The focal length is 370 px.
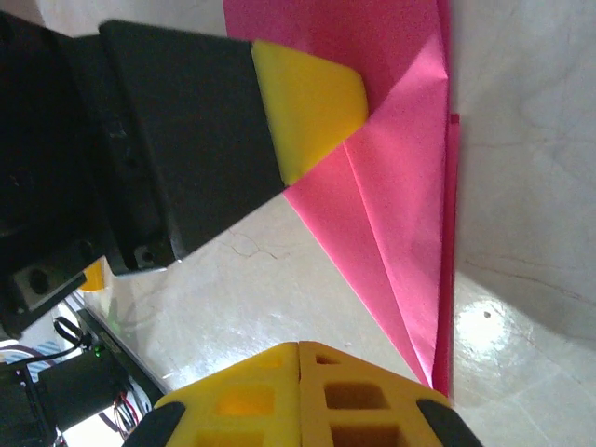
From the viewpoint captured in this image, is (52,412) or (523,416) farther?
(52,412)

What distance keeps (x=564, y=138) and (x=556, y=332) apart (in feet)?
0.16

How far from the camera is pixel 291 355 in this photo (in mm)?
81

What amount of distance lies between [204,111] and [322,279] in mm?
84

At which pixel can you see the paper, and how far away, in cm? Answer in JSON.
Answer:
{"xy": [400, 186], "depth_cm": 11.2}

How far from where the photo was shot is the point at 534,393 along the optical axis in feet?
0.32

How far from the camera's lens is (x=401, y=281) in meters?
0.12

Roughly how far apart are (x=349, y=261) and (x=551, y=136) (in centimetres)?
7.2

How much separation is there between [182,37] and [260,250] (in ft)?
0.34

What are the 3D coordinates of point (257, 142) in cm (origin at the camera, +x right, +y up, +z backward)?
(-0.9, 2.0, -8.7)

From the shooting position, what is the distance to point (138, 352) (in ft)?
1.09

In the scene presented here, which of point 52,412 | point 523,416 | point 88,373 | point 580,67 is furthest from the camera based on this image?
point 88,373

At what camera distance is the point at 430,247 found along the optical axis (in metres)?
0.11

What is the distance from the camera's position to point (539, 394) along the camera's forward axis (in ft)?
0.32

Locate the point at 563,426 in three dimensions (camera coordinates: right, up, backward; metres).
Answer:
(0.071, -0.053, -0.095)

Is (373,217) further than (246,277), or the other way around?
(246,277)

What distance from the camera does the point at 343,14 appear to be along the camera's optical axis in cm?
11.2

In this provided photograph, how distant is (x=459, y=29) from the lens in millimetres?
91
